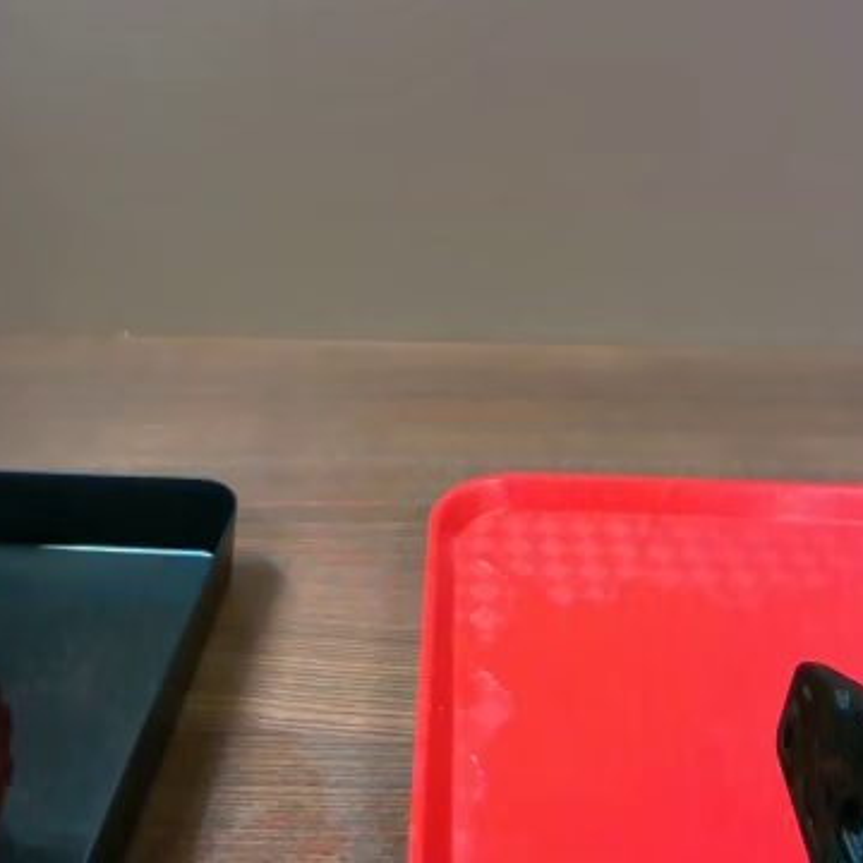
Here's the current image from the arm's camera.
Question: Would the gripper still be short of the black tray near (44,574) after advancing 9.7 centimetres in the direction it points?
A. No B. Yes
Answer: B

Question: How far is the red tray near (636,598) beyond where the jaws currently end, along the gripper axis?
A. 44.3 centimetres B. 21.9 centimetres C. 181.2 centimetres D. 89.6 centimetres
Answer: B

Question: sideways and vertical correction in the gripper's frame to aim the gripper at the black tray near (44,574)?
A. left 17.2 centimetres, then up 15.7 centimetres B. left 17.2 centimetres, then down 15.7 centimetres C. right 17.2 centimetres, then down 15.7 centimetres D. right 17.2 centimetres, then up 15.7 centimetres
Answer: B

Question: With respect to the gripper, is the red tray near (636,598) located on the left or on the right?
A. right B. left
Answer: A

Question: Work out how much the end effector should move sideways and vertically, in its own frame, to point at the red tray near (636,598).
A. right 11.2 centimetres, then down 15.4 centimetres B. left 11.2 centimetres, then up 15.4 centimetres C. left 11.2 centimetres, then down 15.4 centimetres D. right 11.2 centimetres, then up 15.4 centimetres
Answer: A

